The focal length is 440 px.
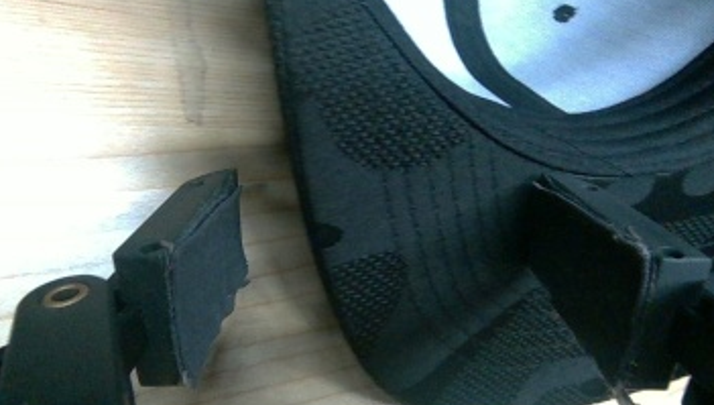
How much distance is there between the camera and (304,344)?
11.2cm

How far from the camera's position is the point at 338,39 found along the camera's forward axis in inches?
3.17

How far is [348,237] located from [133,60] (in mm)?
91

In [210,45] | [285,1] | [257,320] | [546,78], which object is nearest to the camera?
[285,1]

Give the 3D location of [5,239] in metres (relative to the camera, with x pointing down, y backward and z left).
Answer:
(0.008, -0.099, 0.081)

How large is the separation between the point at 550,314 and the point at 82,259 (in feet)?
0.383

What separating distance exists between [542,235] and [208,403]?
81 millimetres

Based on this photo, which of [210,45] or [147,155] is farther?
[210,45]

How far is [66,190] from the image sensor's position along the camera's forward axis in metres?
0.108

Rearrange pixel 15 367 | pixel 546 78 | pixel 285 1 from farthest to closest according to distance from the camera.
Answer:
pixel 546 78
pixel 285 1
pixel 15 367

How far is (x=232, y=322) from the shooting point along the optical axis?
109 millimetres

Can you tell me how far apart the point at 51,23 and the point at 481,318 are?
0.147 meters

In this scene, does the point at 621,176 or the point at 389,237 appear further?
the point at 621,176

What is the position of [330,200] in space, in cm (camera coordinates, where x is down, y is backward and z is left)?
(0.0, -8.9, 0.5)

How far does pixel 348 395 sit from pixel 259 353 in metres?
0.025

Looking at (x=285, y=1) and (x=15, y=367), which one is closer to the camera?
(x=15, y=367)

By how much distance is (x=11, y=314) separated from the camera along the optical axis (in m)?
0.094

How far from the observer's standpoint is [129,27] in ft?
0.441

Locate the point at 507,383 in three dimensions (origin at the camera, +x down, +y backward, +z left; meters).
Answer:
(0.047, -0.117, -0.039)

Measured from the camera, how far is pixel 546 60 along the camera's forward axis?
7.02 inches

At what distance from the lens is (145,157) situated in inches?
4.66

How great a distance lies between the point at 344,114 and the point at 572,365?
94mm

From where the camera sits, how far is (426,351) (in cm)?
10.8
